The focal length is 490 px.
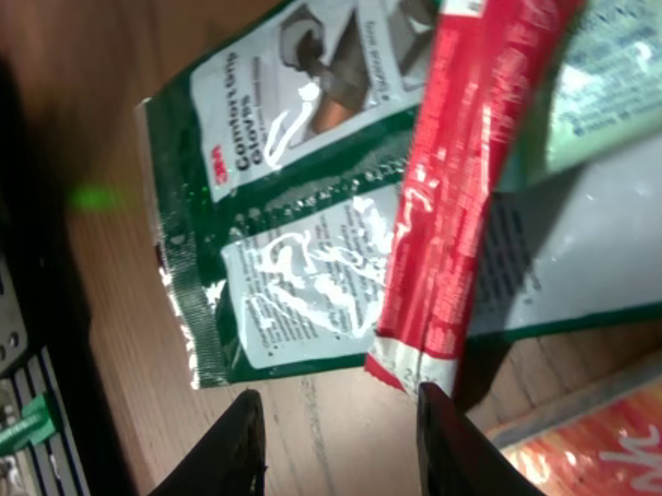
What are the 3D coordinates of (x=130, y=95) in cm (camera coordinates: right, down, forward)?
(-10.2, -7.7, 24.6)

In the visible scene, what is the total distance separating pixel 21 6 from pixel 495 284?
34.2cm

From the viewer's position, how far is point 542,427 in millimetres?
117

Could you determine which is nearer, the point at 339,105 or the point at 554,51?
the point at 554,51

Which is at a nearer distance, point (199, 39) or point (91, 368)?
point (199, 39)

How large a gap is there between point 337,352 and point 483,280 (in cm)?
6.0

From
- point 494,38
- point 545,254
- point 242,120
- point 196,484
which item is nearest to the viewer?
point 196,484

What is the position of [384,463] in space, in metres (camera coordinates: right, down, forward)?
(0.019, 0.075, 0.170)

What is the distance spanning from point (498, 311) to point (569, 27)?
0.073 metres

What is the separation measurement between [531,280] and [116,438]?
0.778 ft

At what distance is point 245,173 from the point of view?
0.607 ft

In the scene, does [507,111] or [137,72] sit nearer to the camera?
[507,111]

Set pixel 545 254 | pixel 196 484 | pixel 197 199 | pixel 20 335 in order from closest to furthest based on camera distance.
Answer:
pixel 196 484 < pixel 545 254 < pixel 197 199 < pixel 20 335

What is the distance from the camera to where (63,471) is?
261 millimetres

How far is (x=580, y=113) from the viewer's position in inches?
4.04

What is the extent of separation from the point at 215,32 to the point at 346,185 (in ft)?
0.343

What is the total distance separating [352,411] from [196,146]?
12.5 centimetres

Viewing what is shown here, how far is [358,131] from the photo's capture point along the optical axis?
15.4 centimetres

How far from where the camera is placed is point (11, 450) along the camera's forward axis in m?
0.279

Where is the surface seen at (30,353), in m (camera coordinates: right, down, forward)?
(-0.168, 0.060, 0.271)

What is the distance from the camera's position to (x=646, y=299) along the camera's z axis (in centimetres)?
11.7

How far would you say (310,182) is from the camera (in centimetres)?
16.7

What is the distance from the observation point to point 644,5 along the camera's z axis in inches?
3.69
